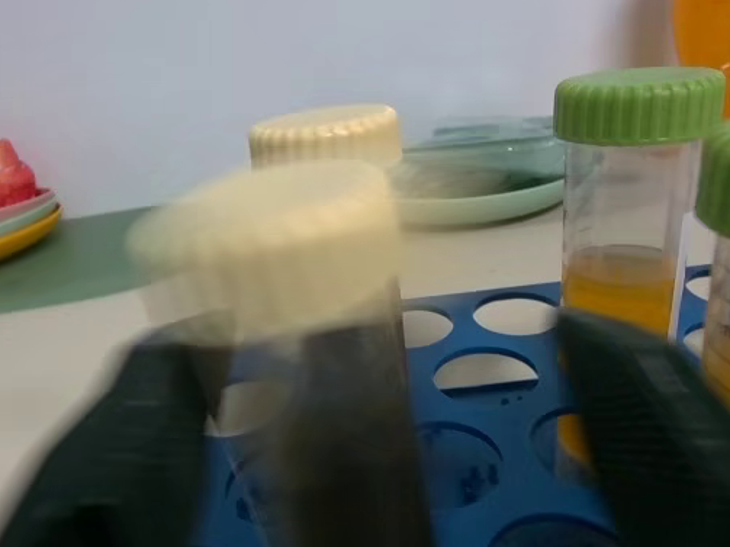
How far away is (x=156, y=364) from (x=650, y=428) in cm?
6.3

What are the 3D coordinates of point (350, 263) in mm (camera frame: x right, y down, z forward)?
(-2, -1, 70)

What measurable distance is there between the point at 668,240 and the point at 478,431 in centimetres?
6.0

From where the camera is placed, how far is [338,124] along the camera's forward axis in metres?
0.112

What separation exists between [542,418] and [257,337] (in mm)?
90

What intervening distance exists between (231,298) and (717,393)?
0.062 metres

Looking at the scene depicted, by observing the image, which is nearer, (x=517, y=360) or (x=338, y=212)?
(x=338, y=212)

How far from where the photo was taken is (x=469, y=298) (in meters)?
0.189

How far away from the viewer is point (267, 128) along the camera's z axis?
0.111m

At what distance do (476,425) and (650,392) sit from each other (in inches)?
2.56

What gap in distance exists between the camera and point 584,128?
0.117 metres

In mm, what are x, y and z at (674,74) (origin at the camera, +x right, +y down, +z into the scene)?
(62, -40, 119)

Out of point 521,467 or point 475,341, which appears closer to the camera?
point 521,467

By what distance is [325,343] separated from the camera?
0.232 ft

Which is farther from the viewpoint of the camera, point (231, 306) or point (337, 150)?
point (337, 150)

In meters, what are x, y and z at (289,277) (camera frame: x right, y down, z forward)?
(-0.009, 0.001, 0.067)

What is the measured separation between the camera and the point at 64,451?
64 mm

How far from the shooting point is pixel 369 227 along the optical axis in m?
0.072

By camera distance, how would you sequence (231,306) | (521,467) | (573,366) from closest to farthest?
(231,306), (573,366), (521,467)

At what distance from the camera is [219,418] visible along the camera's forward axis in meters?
0.078

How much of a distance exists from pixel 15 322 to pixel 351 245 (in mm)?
336

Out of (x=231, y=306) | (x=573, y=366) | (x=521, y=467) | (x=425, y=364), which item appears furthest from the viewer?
(x=425, y=364)

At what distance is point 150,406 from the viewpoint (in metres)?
0.067
